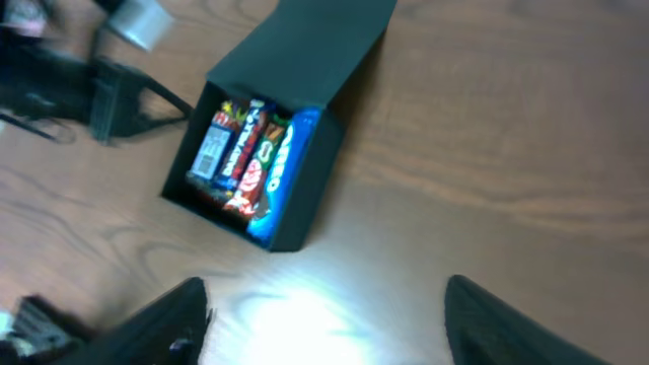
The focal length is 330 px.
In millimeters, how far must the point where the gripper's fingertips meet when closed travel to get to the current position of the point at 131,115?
286

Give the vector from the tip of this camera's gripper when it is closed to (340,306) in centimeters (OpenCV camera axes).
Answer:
(2.4, 12.4, 32.0)

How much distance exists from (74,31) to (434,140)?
0.834 metres

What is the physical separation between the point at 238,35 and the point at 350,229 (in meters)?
0.391

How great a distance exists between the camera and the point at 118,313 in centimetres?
55.2

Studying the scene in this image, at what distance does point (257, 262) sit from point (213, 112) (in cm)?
23.2

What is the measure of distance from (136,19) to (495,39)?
1.309 ft

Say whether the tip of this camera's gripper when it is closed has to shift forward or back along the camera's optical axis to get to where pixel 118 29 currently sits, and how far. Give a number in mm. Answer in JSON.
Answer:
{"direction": "forward", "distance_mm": 182}

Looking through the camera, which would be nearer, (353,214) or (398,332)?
(398,332)

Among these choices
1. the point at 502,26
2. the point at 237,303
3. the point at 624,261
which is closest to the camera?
the point at 624,261

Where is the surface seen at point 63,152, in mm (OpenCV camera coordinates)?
(-552, -60, 697)

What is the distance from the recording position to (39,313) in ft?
1.939

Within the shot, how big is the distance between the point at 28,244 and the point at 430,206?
801 mm

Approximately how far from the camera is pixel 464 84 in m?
0.410

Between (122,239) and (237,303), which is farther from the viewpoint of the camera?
(122,239)

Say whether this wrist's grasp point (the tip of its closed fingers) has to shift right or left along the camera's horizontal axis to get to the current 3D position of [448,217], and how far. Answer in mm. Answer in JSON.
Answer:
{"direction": "right", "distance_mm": 150}

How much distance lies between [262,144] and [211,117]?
0.396ft

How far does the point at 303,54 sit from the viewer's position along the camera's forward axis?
452mm

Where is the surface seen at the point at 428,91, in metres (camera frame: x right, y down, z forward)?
(0.139, -0.115, 0.426)

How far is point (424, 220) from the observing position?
397mm

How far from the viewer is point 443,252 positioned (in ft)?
1.253

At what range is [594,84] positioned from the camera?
357mm

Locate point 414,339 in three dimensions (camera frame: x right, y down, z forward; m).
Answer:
(0.107, 0.182, 0.375)

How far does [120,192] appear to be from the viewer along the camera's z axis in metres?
0.606

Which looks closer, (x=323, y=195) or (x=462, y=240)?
(x=462, y=240)

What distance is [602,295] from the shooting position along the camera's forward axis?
1.050ft

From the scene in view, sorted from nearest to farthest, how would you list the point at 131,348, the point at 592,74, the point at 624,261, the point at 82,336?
the point at 131,348
the point at 624,261
the point at 592,74
the point at 82,336
